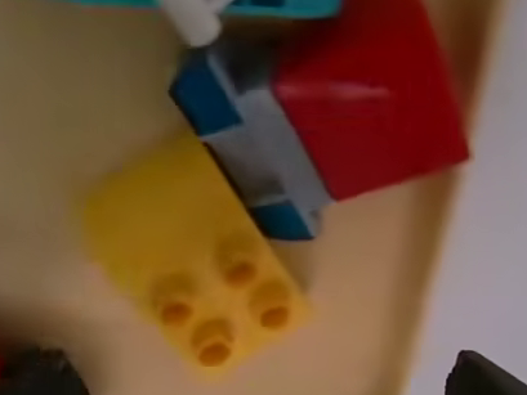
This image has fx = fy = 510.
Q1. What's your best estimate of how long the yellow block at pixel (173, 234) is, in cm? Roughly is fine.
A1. 5cm

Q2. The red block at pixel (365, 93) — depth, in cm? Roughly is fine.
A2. 9cm

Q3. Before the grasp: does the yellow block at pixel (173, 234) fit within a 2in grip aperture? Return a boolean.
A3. true

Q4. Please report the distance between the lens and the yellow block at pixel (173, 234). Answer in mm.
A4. 107mm

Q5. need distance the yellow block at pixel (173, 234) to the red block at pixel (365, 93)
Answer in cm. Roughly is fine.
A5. 5cm

